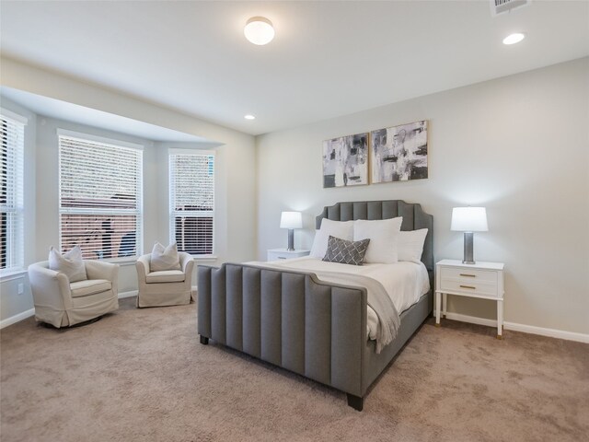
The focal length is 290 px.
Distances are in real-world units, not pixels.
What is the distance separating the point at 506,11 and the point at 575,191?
1.85 meters

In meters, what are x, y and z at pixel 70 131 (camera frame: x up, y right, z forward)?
(1.20, -2.99, 3.90)

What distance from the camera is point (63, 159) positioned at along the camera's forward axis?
12.8 feet

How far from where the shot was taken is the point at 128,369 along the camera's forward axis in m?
2.25

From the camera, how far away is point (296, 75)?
309 cm

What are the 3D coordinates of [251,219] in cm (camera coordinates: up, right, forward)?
(3, -79, 538)

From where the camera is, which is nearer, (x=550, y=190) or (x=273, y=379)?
(x=273, y=379)

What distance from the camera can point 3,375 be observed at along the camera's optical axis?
84.0 inches

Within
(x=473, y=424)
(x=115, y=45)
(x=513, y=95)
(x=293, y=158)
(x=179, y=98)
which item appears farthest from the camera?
(x=293, y=158)

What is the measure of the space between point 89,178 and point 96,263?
52.5 inches

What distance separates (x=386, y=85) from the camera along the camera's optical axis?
10.9ft

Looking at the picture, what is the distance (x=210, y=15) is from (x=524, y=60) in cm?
292

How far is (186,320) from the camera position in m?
3.40

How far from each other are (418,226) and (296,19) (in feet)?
8.51

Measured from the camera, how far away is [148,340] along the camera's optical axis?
283 centimetres

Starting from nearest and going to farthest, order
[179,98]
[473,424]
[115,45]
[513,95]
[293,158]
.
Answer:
[473,424] → [115,45] → [513,95] → [179,98] → [293,158]

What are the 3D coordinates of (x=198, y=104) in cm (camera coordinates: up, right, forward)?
(156, -129, 391)

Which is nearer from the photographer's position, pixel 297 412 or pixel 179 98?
pixel 297 412

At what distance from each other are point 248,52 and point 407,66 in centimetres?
157

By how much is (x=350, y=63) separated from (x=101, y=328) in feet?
12.4

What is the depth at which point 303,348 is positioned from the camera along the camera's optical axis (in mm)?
2010

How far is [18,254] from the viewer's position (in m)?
3.47

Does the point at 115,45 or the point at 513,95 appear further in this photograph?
the point at 513,95
